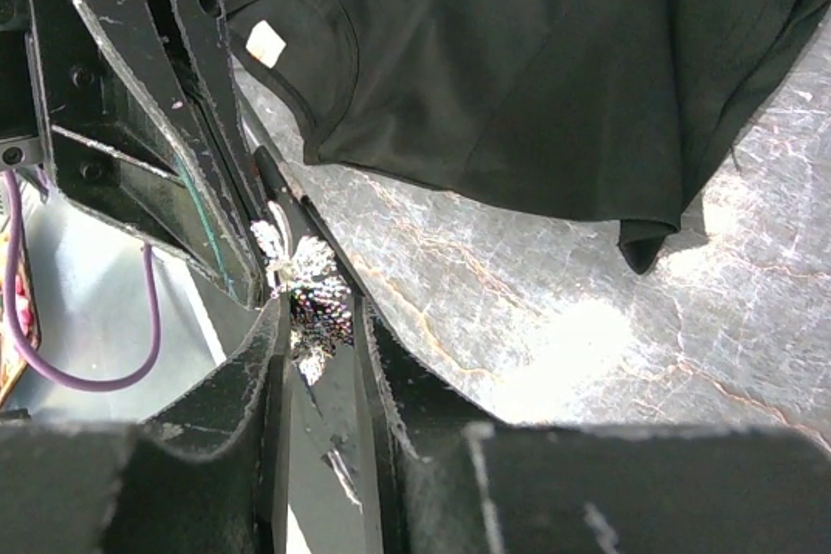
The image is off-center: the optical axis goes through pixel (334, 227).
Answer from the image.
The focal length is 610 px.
Question: Relative to the point where the closed fingertips meet, find the position of the brooch along the camera axes x right, y down, z forward. Give the answer in inches.
Answer: (-0.3, -0.4, -0.2)

Question: I'm trying to figure out where the white tag is compared to the tips of the gripper fingers. Can you give me x, y, z in inches? The axes follow the camera: x right, y down, z forward.
Answer: (-2.0, -6.3, 11.9)

